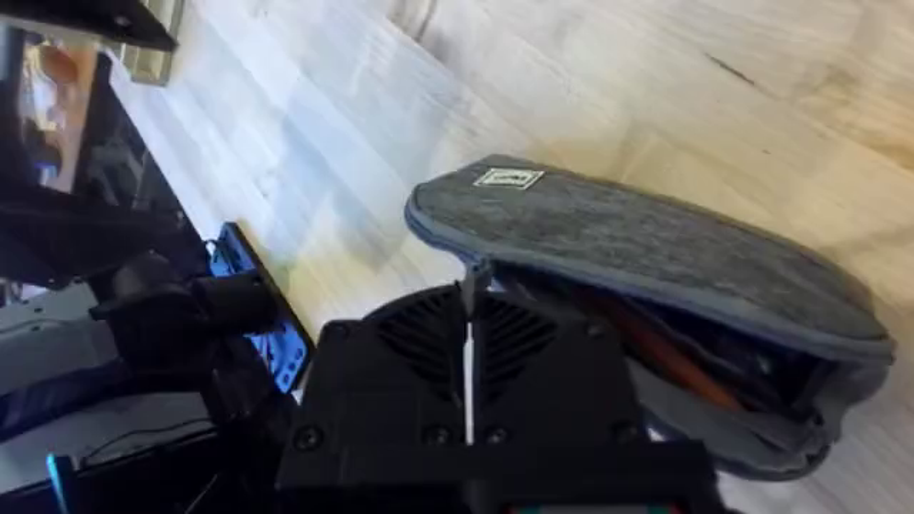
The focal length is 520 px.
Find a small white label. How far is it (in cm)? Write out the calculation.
Position in the image: (503, 177)
Endpoints: (482, 176), (537, 180)
Size in the image = sqrt((537 - 482)^2 + (180 - 176)^2) = 55 px
Physical size ≈ 3.2 cm
Distance = focal length * physical size / size in the image = 520 * 3.2 / 55 = 30.3 cm
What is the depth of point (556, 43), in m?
0.323
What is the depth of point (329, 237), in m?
0.483
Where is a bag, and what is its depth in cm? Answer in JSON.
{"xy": [753, 314], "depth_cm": 20.2}
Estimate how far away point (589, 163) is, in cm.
31.3
